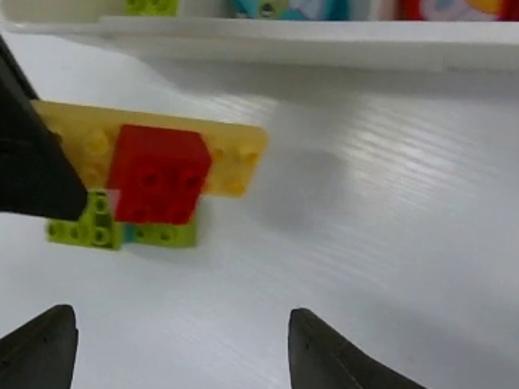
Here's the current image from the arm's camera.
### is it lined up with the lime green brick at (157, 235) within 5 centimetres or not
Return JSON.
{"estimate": false}

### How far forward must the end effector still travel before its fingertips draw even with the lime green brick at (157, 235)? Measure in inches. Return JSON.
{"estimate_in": 5.1}

